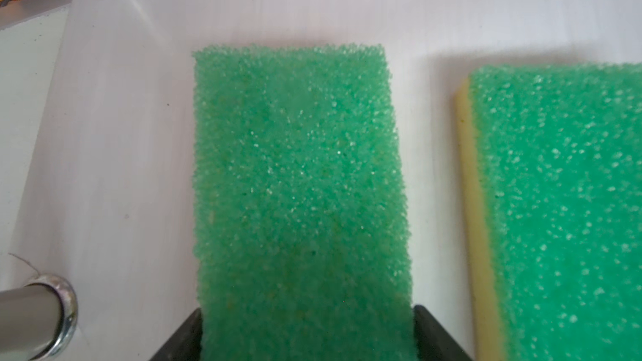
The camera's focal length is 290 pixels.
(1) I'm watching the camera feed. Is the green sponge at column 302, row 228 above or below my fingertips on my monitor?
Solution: above
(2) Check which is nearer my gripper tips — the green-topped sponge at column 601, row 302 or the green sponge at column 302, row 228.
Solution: green sponge
